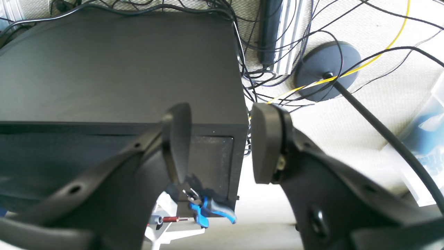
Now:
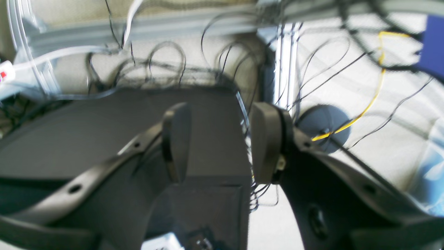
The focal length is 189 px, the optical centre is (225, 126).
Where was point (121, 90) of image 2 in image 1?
[88, 9]
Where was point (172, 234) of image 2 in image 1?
hidden
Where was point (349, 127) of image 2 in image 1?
[356, 72]
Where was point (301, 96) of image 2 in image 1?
[311, 31]
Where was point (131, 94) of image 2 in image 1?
[102, 17]
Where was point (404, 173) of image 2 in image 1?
[400, 120]
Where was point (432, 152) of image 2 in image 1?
[433, 102]
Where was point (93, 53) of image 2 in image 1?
out of view
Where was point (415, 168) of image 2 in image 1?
[411, 117]
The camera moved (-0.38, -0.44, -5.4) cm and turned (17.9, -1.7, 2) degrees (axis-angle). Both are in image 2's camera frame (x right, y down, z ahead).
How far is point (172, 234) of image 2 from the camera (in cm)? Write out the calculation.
In image 1: hidden, so can't triangulate
Estimated depth ≈ 28.1 cm
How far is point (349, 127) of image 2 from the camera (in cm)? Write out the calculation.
In image 1: (356, 72)
Lens distortion: small
With the camera's turn undone = (356, 72) rotated by (-17.9, 1.7, -2) degrees = (358, 127)
Disparity in x = 358 - 349 = 9 px, too small to triangulate
Estimated depth ≈ 72.0 cm
